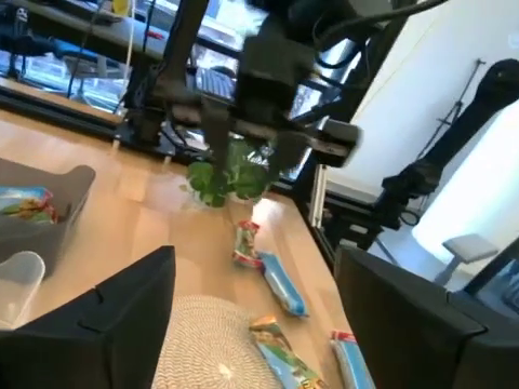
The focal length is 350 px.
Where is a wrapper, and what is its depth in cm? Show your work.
Location: (264, 329)
Edges: (272, 370), (293, 353)
Apparent size = √((293 − 272)² + (370 − 353)²) = 27 px
Physical size ≈ 2.7 cm
Depth = focal length × physical size / apparent size = 350 × 2.7 / 27 = 35.0 cm
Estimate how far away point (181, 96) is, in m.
0.323
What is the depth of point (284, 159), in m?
0.323
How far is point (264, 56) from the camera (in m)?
0.281
